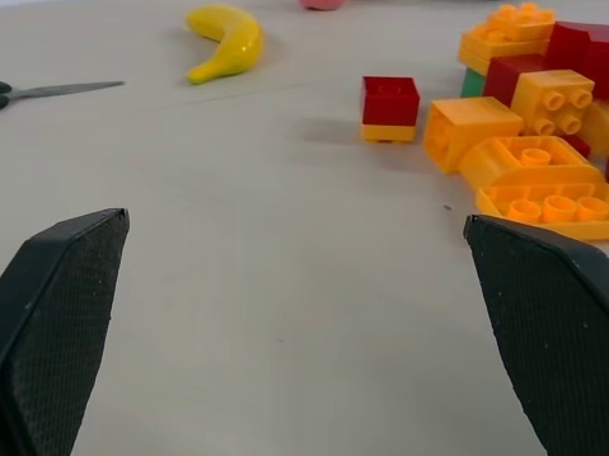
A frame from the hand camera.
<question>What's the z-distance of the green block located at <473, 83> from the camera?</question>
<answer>0.333 meters</answer>
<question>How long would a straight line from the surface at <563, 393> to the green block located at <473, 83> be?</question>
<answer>0.294 meters</answer>
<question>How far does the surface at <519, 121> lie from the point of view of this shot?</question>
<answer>0.264 meters</answer>
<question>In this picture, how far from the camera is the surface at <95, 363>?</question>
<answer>0.082 meters</answer>
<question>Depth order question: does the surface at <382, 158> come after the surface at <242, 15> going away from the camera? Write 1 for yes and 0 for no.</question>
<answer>0</answer>
